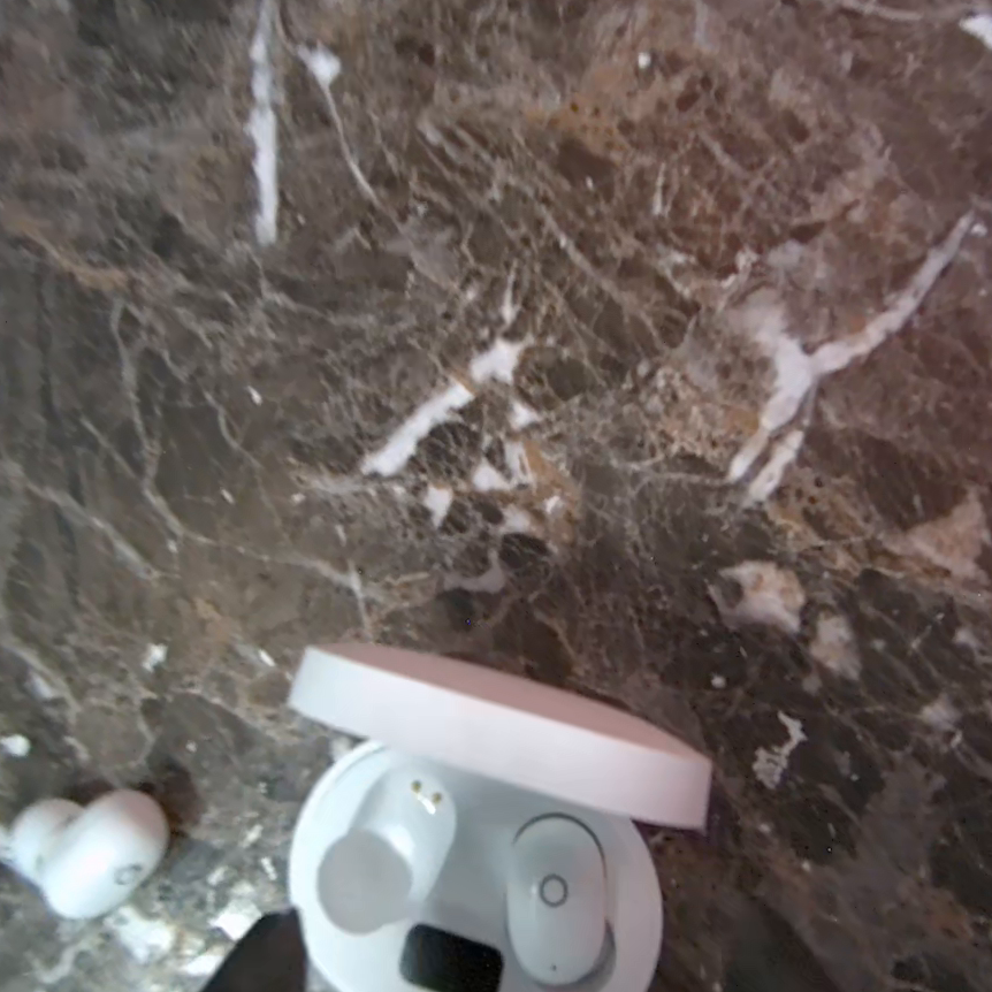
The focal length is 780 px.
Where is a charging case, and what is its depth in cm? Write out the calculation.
Pixel: (468, 844)
Endpoints: (306, 800), (662, 918)
Apparent size = √((662 − 306)² + (918 − 800)²) = 375 px
Real size ≈ 5.9 cm
Distance from the camera = focal length × real size ÷ apparent size = 780 × 5.9 ÷ 375 = 12.3 cm
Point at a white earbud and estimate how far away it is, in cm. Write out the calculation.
Pixel: (85, 853)
Endpoints: (16, 866), (167, 844)
Apparent size = √((167 − 16)² + (866 − 844)²) = 153 px
Real size ≈ 2.7 cm
Distance from the camera = focal length × real size ÷ apparent size = 780 × 2.7 ÷ 153 = 13.8 cm
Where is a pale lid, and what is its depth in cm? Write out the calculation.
Pixel: (462, 714)
Endpoints: (300, 665), (708, 789)
Apparent size = √((708 − 300)² + (789 − 665)²) = 426 px
Real size ≈ 5.5 cm
Distance from the camera = focal length × real size ÷ apparent size = 780 × 5.5 ÷ 426 = 10.1 cm
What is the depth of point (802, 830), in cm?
13.5
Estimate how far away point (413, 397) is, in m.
0.16
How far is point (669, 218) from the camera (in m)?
0.16
